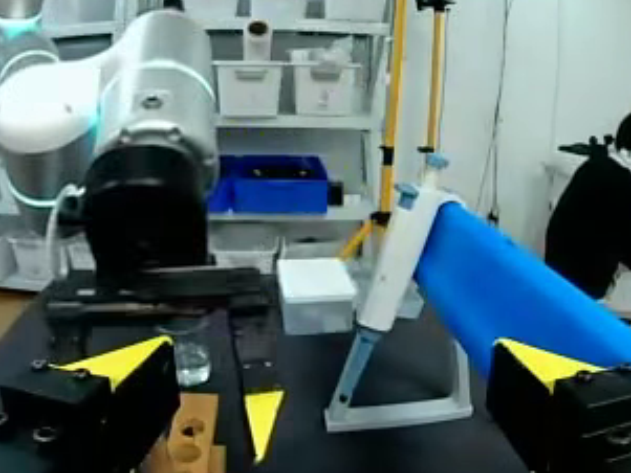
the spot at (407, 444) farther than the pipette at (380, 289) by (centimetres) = 8.4
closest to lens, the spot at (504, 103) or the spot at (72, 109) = spot at (72, 109)
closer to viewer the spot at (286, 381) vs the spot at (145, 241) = spot at (145, 241)
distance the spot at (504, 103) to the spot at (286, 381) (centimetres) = 242.3
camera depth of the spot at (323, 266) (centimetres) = 69.5
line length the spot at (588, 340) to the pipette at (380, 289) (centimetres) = 19.3
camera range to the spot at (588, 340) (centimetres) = 15.5
